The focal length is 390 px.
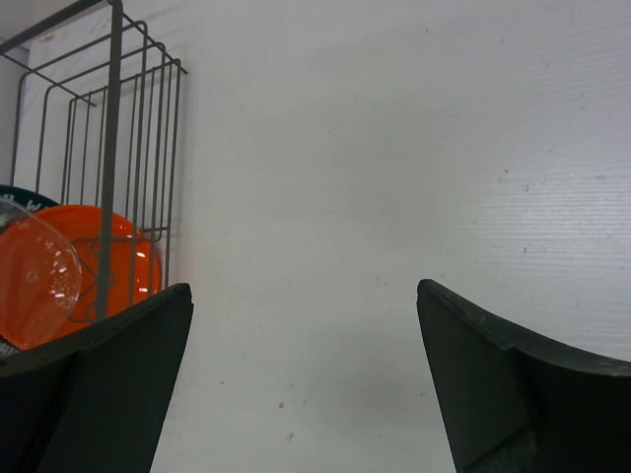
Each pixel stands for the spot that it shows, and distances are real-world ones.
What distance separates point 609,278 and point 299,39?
331mm

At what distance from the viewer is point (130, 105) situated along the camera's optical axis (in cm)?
49.4

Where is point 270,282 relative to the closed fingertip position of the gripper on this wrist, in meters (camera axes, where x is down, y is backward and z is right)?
(0.021, -0.218, -0.039)

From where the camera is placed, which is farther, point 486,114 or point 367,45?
point 367,45

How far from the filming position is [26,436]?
2.57 inches

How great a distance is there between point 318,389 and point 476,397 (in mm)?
259

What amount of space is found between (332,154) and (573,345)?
9.21 inches

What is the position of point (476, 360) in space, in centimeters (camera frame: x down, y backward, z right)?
(2.9, -9.4, 3.9)

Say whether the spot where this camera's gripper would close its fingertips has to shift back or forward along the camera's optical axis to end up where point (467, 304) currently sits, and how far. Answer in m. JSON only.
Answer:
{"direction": "back", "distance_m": 0.036}

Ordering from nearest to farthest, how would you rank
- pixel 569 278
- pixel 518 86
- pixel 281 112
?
pixel 569 278 < pixel 518 86 < pixel 281 112

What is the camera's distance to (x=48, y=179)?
0.567 m

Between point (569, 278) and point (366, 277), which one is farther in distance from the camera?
point (366, 277)

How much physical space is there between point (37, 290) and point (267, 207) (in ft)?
0.736

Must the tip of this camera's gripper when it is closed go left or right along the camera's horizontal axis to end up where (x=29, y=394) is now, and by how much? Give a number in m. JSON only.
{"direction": "left", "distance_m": 0.044}

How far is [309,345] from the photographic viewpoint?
342mm

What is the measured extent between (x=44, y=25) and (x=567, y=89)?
49.8 centimetres

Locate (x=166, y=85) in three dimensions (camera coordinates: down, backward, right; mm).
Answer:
(-186, -466, -182)

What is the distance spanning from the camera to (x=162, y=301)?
0.122 m

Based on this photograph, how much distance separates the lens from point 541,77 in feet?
0.913

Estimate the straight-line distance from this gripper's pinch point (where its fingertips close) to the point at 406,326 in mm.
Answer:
179

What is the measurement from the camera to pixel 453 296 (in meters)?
0.121

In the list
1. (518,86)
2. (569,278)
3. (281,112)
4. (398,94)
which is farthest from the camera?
(281,112)

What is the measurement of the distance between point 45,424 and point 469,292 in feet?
0.885

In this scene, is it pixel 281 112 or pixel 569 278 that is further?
pixel 281 112

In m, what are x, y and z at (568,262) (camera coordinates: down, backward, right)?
(0.016, -0.259, 0.168)

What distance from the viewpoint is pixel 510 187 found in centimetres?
28.0

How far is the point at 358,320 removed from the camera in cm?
32.3
